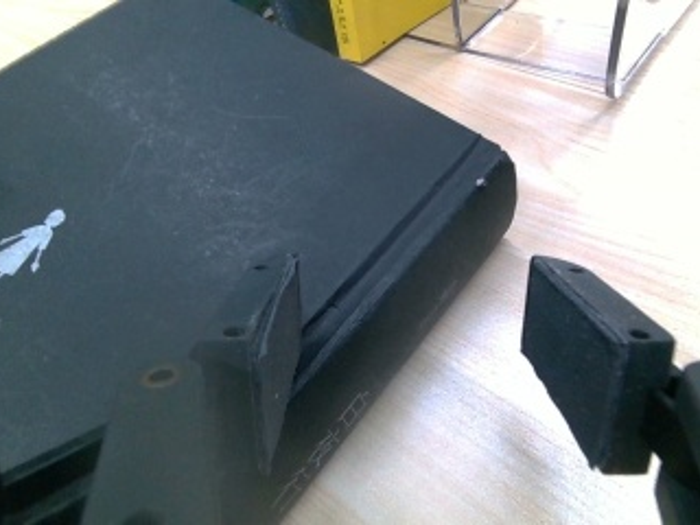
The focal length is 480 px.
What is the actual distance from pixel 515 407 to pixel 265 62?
0.145m

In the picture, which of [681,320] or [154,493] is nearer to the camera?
[154,493]

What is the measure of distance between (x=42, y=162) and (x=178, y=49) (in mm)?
66

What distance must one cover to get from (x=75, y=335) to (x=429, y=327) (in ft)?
0.306

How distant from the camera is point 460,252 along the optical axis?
0.464ft

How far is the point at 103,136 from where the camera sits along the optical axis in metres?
0.160

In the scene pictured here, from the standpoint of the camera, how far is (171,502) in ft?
0.148

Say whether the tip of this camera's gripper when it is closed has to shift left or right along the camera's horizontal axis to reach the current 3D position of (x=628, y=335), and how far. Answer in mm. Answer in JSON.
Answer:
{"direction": "right", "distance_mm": 27}

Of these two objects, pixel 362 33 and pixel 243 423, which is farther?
pixel 362 33

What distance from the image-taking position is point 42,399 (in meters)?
0.098

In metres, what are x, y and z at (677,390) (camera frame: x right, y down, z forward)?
(0.047, 0.018, 0.065)

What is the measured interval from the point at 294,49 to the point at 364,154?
0.211ft

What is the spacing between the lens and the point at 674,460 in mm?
64

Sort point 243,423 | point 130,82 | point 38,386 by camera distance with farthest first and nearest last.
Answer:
point 130,82
point 38,386
point 243,423

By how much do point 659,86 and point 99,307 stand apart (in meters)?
0.222

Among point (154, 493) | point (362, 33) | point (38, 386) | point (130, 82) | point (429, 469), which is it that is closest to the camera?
point (154, 493)

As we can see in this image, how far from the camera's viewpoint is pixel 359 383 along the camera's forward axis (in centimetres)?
12.6

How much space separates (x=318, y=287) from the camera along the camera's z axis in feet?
0.347

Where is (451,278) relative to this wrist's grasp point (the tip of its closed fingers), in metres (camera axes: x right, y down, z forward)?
(0.017, -0.001, 0.032)

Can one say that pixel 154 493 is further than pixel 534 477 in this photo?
No

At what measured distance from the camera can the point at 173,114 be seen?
16.5 centimetres

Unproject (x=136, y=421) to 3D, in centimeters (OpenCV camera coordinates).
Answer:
(-2.4, 1.8, 5.6)

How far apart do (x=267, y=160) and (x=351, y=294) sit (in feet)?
0.192

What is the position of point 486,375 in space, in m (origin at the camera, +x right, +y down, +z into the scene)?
(0.040, 0.033, 0.136)

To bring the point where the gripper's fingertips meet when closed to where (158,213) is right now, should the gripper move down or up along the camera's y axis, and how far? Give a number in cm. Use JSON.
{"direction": "up", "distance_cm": 2.0}

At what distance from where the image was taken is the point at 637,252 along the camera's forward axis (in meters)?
0.150

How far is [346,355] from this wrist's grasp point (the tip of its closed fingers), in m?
0.021
